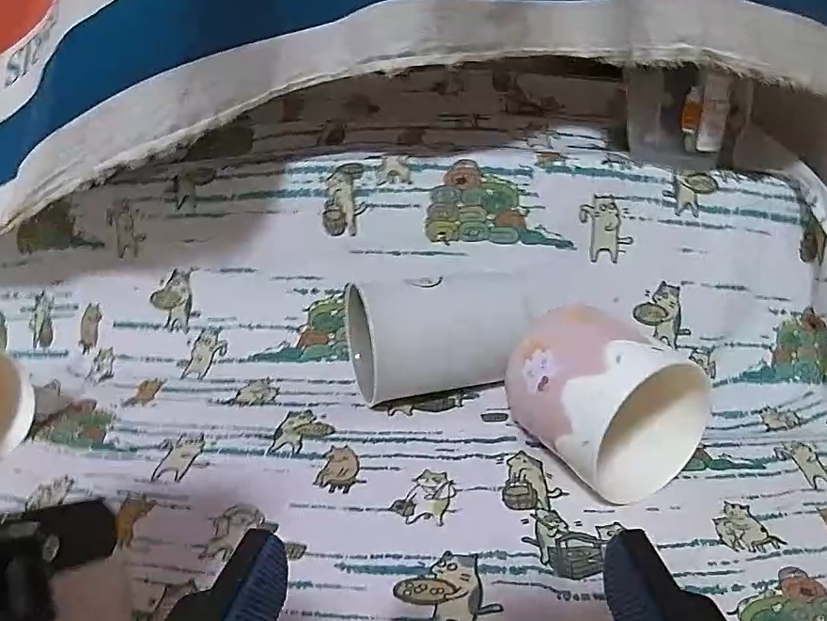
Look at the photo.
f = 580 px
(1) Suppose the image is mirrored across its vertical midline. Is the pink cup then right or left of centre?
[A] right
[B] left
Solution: B
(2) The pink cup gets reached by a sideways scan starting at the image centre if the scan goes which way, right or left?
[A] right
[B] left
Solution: A
